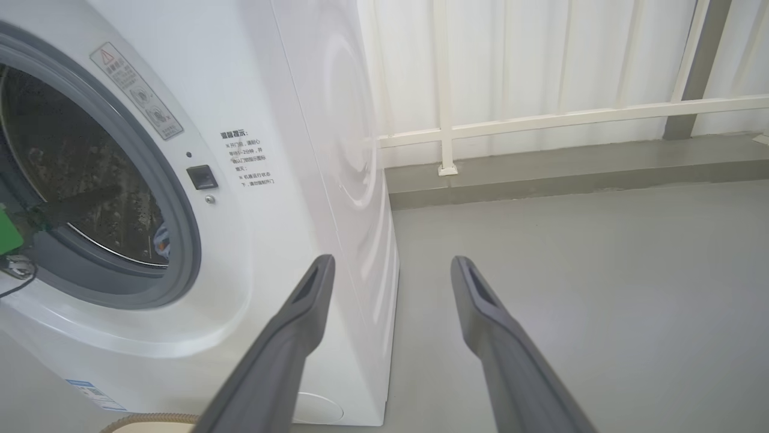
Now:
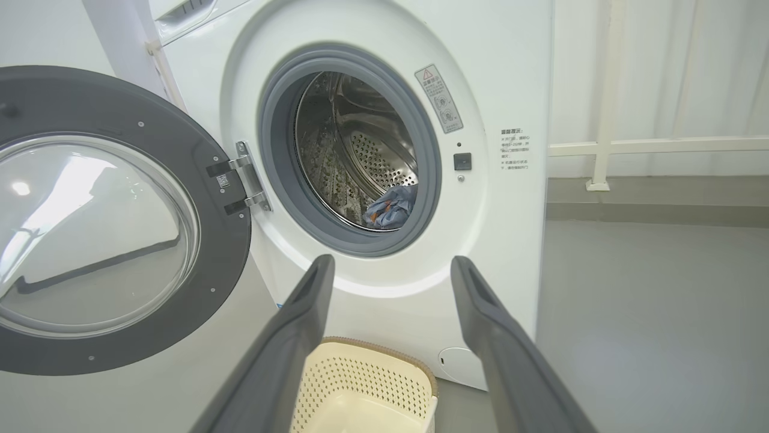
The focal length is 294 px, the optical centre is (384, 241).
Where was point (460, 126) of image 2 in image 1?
[179, 129]
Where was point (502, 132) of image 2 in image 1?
[223, 136]
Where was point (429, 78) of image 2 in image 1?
[112, 62]
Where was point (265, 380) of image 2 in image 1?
on the gripper
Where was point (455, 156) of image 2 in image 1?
[190, 171]
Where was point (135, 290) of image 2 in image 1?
out of view
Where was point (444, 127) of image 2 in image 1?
[159, 131]
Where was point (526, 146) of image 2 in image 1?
[261, 153]
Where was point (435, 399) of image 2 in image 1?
out of view
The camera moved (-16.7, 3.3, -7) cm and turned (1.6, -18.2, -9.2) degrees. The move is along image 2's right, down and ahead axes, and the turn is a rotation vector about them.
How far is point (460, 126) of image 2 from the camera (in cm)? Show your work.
Same point in image 1: (179, 129)
Lens distortion: small
Without the rotation = (179, 129) rotated by (-1.6, 18.2, 9.2) degrees = (313, 133)
Parallax in x = 313 − 460 = -147 px
Pixels from centre = 313 − 384 = -71 px
Depth = (focal length × move right − pixels from centre × move ahead) ÷ parallax = (294 × (-16.7) − (-71) × (-7)) ÷ (-147) = (-4909.8 − 497) ÷ (-147) = -5406.8 ÷ (-147) = 36.8 cm
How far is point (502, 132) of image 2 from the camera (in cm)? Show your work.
Same point in image 1: (223, 136)
Lens distortion: small
Without the rotation = (223, 136) rotated by (-1.6, 18.2, 9.2) degrees = (346, 140)
Parallax in x = 346 − 502 = -156 px
Pixels from centre = 346 − 384 = -38 px
Depth = (focal length × move right − pixels from centre × move ahead) ÷ parallax = (294 × (-16.7) − (-38) × (-7)) ÷ (-156) = (-4909.8 − 266) ÷ (-156) = -5175.8 ÷ (-156) = 33.2 cm
